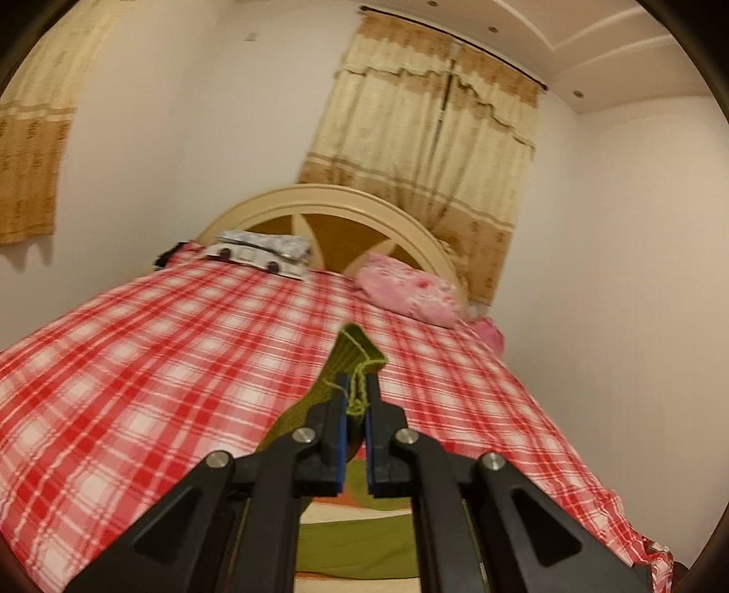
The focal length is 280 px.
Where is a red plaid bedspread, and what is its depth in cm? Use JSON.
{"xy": [181, 363], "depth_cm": 51.5}
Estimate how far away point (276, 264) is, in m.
1.374
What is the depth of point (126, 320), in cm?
56.0
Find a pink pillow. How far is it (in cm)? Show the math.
Pixel: (388, 283)
Opposite edges: (358, 271), (458, 312)
Size in pixels = sqrt((458 - 358)**2 + (312 - 271)**2) = 108 px
Real size ~ 58.1 cm
Depth = focal length * real size / size in pixels = 280 * 58.1 / 108 = 150.6 cm
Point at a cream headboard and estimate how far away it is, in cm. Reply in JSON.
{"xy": [347, 223], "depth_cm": 163.4}
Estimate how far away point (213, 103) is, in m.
1.323
